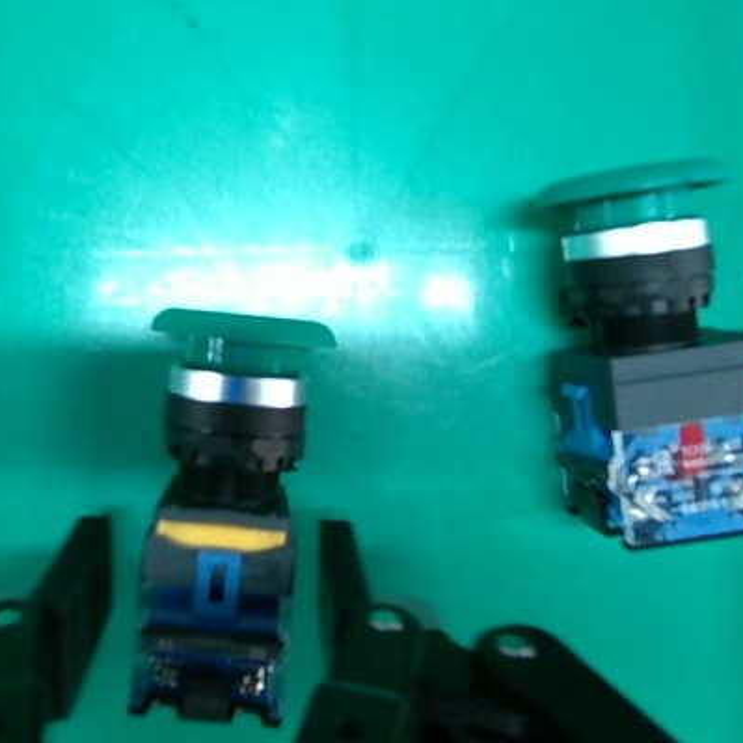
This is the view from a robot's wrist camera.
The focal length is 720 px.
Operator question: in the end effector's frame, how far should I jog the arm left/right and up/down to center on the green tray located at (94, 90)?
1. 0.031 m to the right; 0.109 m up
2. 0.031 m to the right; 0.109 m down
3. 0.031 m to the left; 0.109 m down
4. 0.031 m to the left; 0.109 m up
4. 0.031 m to the left; 0.109 m up
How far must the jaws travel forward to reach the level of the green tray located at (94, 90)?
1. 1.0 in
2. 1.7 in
1. 1.0 in
